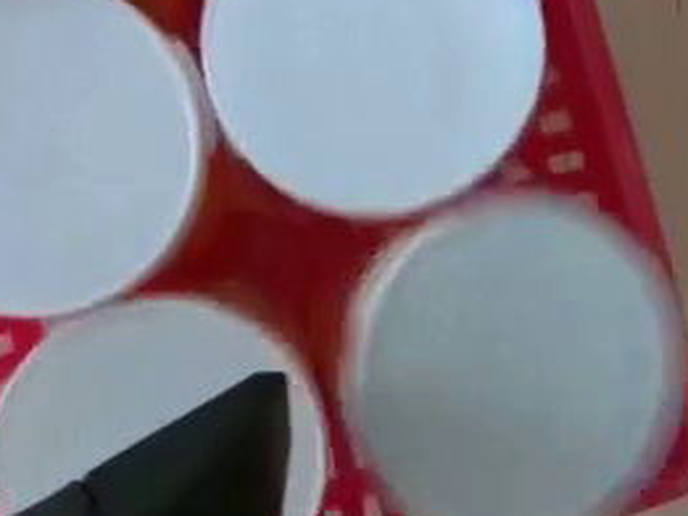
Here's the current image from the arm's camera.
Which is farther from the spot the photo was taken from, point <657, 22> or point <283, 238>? Point <657, 22>.
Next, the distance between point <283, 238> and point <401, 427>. Roughly 3.3 cm.
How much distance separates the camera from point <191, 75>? Roughly 11.5 cm.
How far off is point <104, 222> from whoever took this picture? Roughly 11.5 cm.
